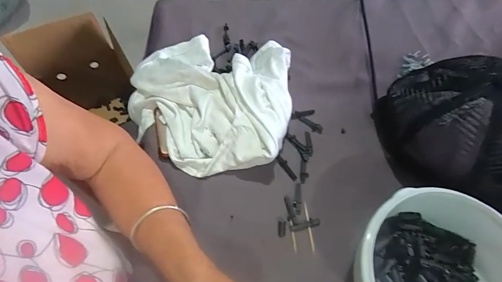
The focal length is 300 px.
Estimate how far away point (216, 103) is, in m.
0.37
